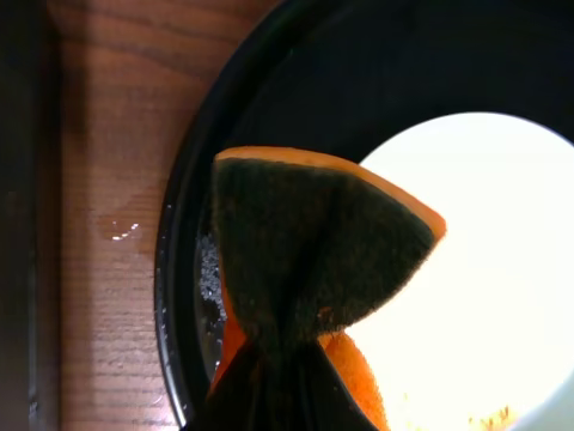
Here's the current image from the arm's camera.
camera range to the spot at pixel (47, 258): 17.4 cm
camera depth of the spot at pixel (329, 140): 19.8 cm
estimated depth of the spot at pixel (376, 271): 8.9 cm
true distance the spot at pixel (299, 279) to the spot at pixel (252, 218): 1.7 cm
real distance the spot at pixel (47, 258) to the spot at pixel (460, 303): 21.0 cm
Euclidean distance the spot at pixel (329, 140) to the spot at pixel (176, 217): 8.5 cm
far object the spot at pixel (299, 279) vs the spot at pixel (176, 217): the spot at pixel (176, 217)
